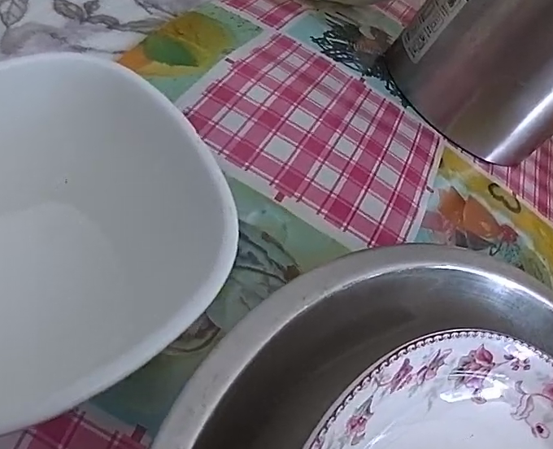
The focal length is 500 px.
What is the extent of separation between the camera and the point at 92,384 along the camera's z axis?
9.4cm

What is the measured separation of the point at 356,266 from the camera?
138 mm

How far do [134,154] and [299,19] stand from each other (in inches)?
8.62

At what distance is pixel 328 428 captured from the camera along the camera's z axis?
11.2 cm

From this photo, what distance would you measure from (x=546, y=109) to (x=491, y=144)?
0.147 feet

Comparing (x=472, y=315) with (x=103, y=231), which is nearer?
(x=472, y=315)

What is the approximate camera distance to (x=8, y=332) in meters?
0.151

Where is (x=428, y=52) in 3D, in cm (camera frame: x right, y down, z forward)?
(9.2, -11.5, 29.7)

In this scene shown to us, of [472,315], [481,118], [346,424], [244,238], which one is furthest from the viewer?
[481,118]

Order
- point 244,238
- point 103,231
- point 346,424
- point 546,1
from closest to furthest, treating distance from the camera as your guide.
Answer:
point 346,424 → point 103,231 → point 244,238 → point 546,1

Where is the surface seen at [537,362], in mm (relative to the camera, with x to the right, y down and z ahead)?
(92, 44, 155)

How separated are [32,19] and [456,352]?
0.270m

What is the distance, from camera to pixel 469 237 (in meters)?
0.260

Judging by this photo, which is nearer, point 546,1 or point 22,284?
point 22,284

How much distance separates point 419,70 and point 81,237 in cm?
23.2

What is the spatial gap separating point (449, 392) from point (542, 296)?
0.187 feet

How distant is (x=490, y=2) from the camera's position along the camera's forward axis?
0.254 meters

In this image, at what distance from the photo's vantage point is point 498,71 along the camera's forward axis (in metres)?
0.273

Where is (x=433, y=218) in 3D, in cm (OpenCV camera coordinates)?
(8.1, -0.6, 25.5)

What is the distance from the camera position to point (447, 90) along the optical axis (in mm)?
297

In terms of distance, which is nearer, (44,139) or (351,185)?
(44,139)

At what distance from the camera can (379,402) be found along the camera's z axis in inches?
5.10

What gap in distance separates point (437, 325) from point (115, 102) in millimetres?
122
